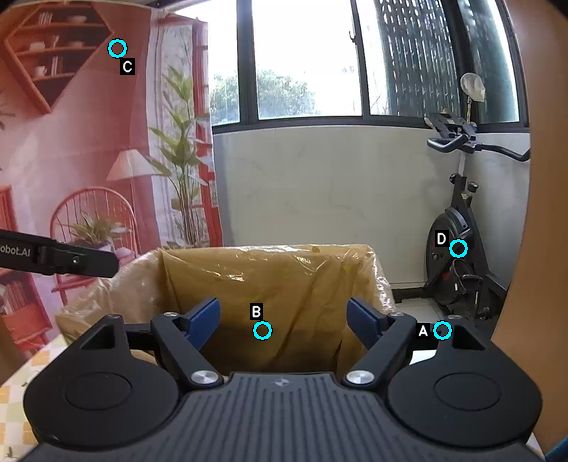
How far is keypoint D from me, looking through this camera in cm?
Around 100.2 cm
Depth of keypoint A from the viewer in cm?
Around 7.5 cm
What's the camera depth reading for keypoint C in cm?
Around 75.3 cm
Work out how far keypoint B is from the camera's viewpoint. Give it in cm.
Around 32.9 cm
